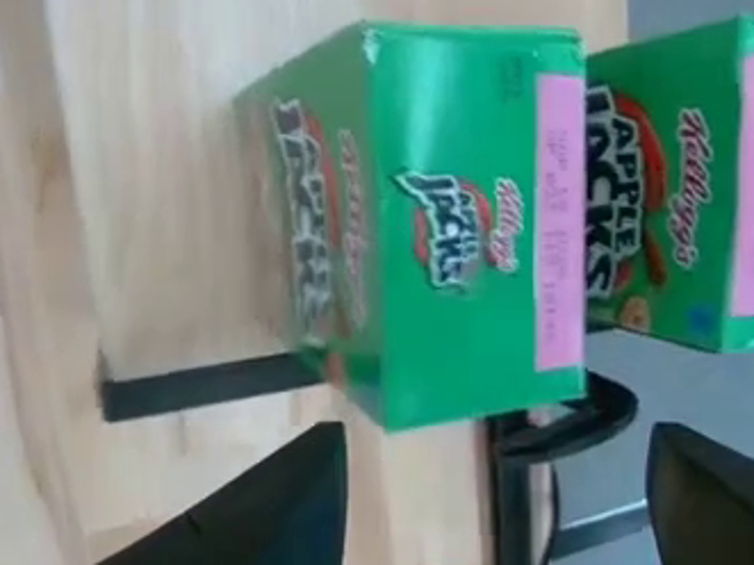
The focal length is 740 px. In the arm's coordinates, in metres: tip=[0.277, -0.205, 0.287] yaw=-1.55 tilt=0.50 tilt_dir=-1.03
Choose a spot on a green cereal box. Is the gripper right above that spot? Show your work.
Green cereal box: pixel (730, 105)
Where the gripper would land: (429, 417)
Gap right in the image ≈ 0.068 m
Gap up in the image ≈ 0.060 m
Image right, in the arm's axes = (cos(yaw), sin(yaw)) = (cos(-1.55), sin(-1.55)) = (0.021, -1.000)
Image up, in the arm's axes = (-sin(yaw), cos(yaw)) = (1.000, 0.021)
Move = gap right · image right + gap up · image up = 0.068 · (0.021, -1.000) + 0.060 · (1.000, 0.021) = (0.061, -0.067) m
Target = tip + move = (0.277, -0.205) + (0.061, -0.067) = (0.338, -0.272) m
Length of the move = √(0.061² + (-0.067)²) = 0.091 m
Lined up (within 0.02 m)? 0.091 ≥ 0.02, so no
